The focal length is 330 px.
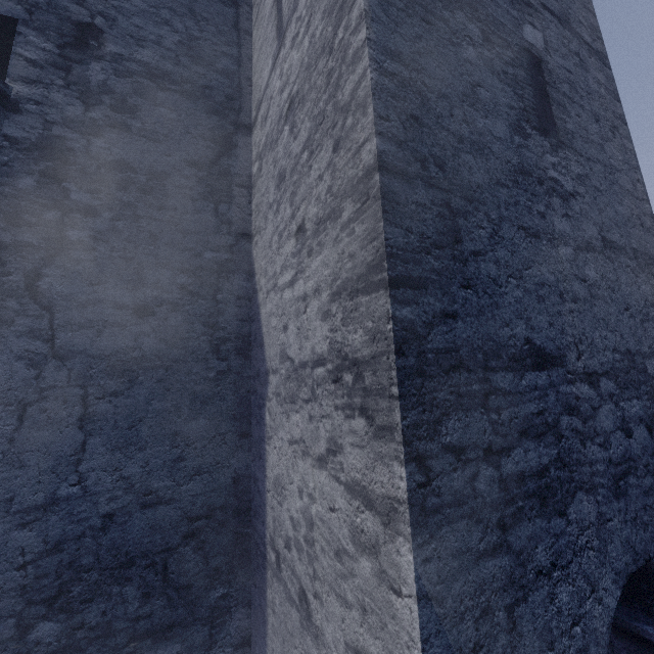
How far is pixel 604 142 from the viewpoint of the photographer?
10.1 feet

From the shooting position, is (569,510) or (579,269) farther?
(579,269)

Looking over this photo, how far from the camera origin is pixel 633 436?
219 cm

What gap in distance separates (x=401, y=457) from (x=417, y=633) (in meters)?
0.62

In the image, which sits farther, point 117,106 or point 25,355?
point 117,106

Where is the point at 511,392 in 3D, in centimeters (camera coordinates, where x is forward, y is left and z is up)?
(172, -97, -35)

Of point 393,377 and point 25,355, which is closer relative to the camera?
point 393,377

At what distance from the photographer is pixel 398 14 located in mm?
1977

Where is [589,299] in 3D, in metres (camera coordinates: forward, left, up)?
(2.31, -1.85, 0.19)

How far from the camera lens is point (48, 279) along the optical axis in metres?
2.99

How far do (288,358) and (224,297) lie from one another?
4.86 feet

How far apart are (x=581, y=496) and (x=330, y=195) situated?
7.44ft

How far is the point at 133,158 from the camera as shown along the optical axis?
3.56 metres

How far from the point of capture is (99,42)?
3.65 meters

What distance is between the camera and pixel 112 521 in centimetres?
283

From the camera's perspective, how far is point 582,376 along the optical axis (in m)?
2.06

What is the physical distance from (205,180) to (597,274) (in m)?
3.98

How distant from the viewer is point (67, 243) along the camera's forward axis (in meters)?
3.12

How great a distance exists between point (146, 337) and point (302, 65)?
9.23 feet

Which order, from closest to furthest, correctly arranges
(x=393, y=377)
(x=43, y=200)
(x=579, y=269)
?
(x=393, y=377) < (x=579, y=269) < (x=43, y=200)

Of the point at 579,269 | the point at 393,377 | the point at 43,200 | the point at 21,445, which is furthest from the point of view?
the point at 43,200

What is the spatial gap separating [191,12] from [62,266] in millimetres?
3814

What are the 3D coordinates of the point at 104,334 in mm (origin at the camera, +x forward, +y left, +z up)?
(3100, 2107, -73)
